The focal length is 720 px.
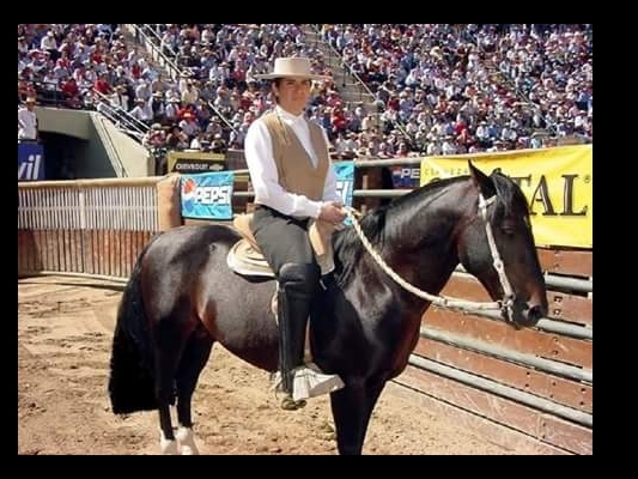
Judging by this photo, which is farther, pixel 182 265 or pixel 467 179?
pixel 182 265

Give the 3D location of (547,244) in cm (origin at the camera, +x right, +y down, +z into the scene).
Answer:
(161, 4, 510)

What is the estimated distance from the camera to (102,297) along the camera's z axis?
11.3 m

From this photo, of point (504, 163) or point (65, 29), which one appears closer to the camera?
point (504, 163)

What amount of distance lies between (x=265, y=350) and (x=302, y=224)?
2.49 ft

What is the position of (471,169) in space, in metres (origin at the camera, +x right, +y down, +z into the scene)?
(0.74, -0.34, 3.54)

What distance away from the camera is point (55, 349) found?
317 inches

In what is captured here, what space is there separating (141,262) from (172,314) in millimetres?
537

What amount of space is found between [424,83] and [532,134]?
522cm

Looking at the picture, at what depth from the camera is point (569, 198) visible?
4.86 meters

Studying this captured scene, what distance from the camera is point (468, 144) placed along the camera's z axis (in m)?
23.5

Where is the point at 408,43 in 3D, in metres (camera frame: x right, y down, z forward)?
(3.75, -8.18, 30.19)

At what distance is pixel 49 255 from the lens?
1359 centimetres

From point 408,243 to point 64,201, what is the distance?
1084 cm

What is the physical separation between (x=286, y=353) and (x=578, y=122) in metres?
22.8

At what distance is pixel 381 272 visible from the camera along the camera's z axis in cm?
383

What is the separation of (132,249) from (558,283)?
8530 mm

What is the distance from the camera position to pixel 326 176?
420 cm

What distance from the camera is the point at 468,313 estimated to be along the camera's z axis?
231 inches

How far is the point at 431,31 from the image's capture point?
30706 millimetres

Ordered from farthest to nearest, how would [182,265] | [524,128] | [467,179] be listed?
1. [524,128]
2. [182,265]
3. [467,179]

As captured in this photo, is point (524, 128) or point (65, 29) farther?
point (524, 128)

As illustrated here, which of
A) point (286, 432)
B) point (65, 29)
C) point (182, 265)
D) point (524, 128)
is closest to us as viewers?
point (182, 265)
